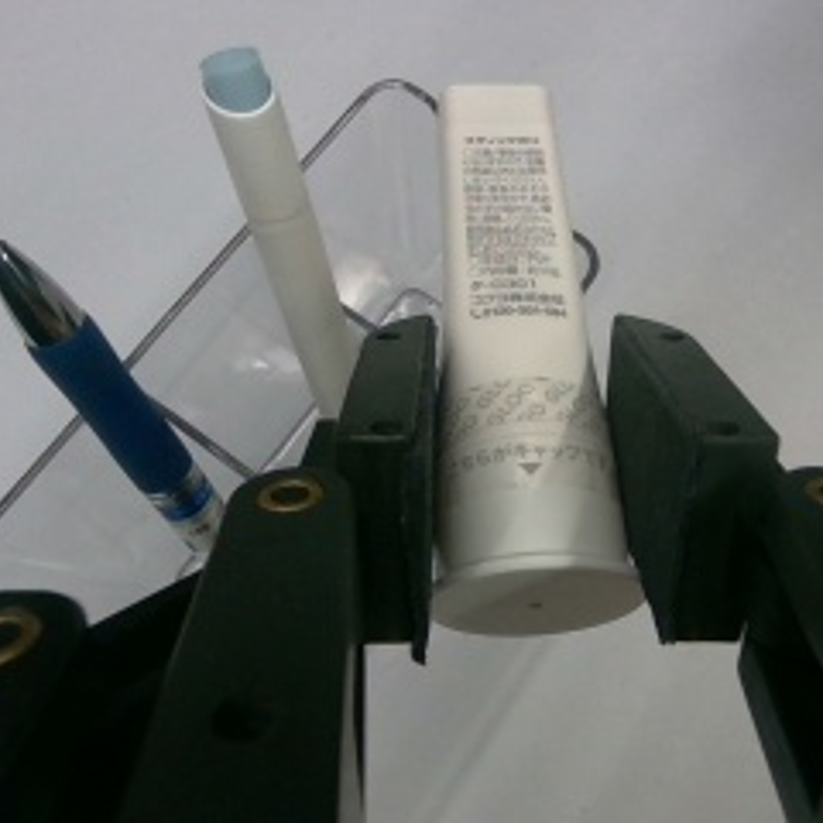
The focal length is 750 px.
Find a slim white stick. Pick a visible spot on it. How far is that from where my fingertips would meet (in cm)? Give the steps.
Where the fingertips would meet: pixel (539, 425), depth ~ 11.2 cm
Slim white stick: pixel (279, 241), depth ~ 14.1 cm
Ahead = object depth - fingertip depth = 14.1 - 11.2 = 2.9 cm
Right of the fingertips ~ -4.7 cm
Down from the fingertips ~ -3.4 cm
Total distance = sqrt(ahead**2 + right**2 + down**2) = sqrt(2.9**2 + (-4.7)**2 + (-3.4)**2) = 6.5 cm
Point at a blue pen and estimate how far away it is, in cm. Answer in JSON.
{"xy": [104, 399], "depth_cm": 12.8}
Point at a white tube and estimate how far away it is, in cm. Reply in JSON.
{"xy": [522, 361], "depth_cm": 8.8}
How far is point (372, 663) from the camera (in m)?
0.225
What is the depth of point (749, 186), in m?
0.268
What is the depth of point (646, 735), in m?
0.221
